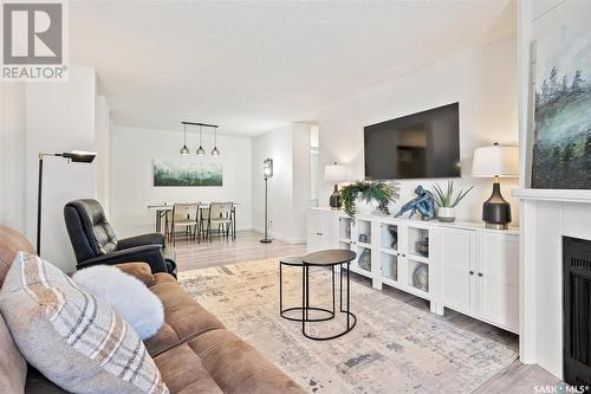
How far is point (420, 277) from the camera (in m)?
2.717
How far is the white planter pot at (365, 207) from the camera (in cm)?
385.4
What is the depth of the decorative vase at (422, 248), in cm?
272.8
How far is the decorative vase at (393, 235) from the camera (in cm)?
306.6
